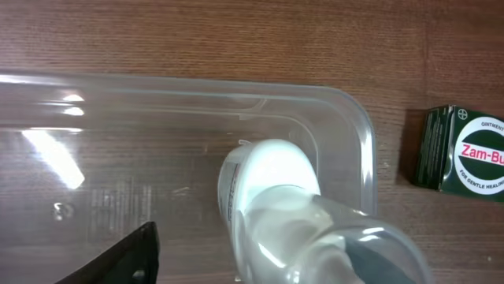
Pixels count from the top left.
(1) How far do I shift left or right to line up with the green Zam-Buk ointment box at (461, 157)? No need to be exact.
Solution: Right: 6 inches.
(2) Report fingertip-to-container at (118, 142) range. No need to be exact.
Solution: 5 inches.
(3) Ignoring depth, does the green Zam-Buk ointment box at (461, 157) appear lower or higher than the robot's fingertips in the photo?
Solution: Higher.
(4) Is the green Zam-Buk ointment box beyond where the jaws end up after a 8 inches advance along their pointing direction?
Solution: No.
